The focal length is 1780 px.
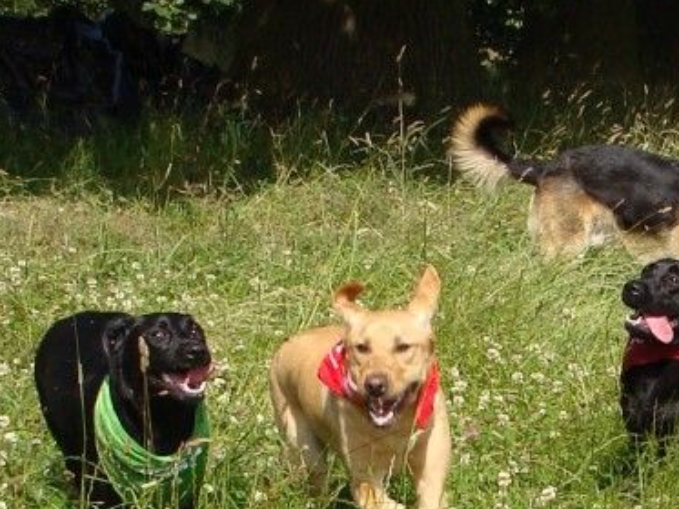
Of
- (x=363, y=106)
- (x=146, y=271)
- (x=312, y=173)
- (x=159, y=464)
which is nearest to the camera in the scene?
(x=159, y=464)

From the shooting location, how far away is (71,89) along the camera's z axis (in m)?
12.8

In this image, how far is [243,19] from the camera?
13.3 metres

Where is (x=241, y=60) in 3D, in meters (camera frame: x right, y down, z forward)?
(-0.72, -1.42, 13.24)

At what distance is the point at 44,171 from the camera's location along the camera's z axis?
11167mm

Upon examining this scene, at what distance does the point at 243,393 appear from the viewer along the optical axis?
23.8ft

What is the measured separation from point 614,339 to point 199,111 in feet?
15.2

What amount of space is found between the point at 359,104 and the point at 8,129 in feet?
8.19

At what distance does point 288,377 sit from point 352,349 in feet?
2.28

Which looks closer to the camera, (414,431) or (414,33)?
(414,431)

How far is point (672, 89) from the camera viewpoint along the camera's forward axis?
14523 millimetres

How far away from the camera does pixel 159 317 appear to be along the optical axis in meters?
5.73

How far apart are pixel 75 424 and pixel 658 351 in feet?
7.36

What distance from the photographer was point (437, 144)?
40.6 feet

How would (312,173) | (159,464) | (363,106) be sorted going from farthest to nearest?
(363,106) → (312,173) → (159,464)

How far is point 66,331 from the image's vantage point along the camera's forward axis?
6450mm

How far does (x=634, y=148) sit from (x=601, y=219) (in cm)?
111

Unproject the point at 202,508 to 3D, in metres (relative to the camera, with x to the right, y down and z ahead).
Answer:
(-0.43, 0.79, 5.59)

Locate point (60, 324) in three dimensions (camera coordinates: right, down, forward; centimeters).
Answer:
(-101, 25, 654)

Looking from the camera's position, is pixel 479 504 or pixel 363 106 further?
pixel 363 106

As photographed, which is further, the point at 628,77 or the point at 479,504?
the point at 628,77

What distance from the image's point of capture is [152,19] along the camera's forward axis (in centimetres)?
1099

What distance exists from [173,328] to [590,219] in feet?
17.1
